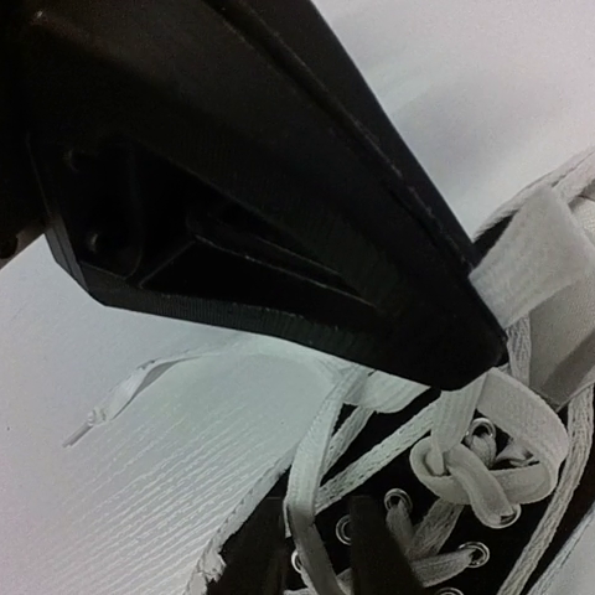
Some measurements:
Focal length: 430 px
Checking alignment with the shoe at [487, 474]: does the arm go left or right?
right
